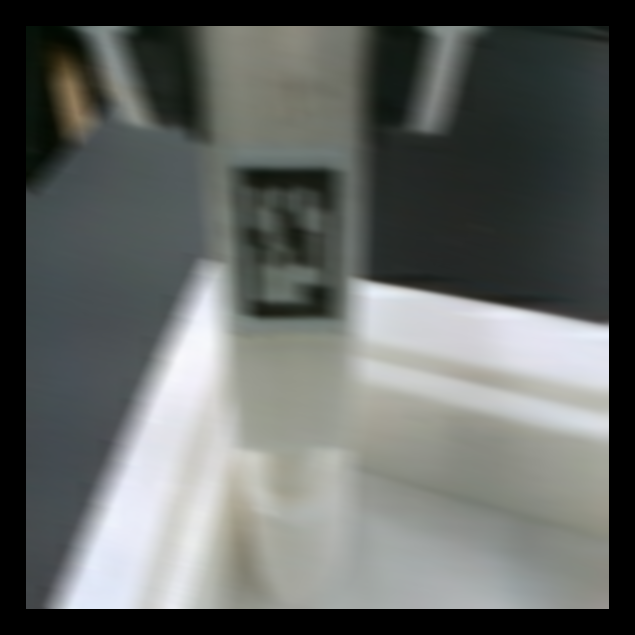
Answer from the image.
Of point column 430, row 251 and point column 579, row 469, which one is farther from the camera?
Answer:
point column 430, row 251
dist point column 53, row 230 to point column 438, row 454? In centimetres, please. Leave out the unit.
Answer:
22.0
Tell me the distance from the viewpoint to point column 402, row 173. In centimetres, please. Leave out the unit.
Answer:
25.1
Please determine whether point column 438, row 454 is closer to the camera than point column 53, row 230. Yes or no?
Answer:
Yes.
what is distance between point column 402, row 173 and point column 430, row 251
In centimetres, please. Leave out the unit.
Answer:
4.9
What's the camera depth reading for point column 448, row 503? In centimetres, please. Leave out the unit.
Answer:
14.4
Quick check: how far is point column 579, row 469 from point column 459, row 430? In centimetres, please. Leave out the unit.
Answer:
3.7
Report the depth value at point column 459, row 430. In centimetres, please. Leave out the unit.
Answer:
13.5
